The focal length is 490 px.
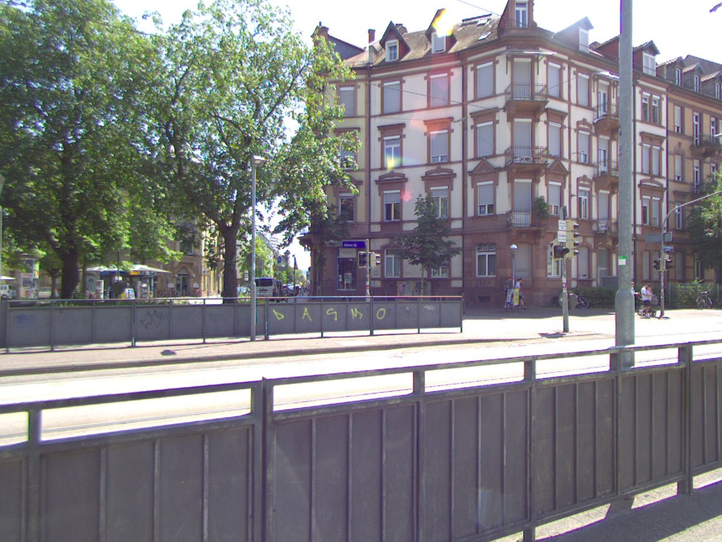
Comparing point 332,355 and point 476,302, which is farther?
point 476,302

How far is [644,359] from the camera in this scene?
30.3 ft

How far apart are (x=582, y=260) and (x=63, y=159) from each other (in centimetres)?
2965

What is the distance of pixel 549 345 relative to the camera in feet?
37.4

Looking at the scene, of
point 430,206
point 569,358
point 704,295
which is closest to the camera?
point 569,358

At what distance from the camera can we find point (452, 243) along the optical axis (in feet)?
105

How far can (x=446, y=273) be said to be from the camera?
32043 millimetres

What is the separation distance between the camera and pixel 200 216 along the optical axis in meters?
21.0

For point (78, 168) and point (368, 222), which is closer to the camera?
point (78, 168)

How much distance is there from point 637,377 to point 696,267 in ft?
126

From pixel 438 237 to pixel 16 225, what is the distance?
1999cm

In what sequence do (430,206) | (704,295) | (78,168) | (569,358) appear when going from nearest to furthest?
(569,358)
(78,168)
(430,206)
(704,295)

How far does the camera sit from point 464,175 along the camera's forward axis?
31.5m

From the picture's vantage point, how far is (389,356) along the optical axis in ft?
32.0

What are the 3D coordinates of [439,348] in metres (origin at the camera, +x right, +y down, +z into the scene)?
(1.75, 1.63, 10.80)

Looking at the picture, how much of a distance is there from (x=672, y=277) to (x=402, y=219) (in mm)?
17321

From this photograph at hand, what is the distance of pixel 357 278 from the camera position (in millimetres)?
34370

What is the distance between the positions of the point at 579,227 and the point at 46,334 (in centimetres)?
3049

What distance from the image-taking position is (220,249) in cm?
2085

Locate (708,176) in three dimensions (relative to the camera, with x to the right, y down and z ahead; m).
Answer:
(25.55, -6.67, 35.29)

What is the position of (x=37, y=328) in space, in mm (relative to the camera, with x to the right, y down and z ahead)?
(-6248, 1065, 9765)

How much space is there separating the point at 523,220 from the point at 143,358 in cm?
2548
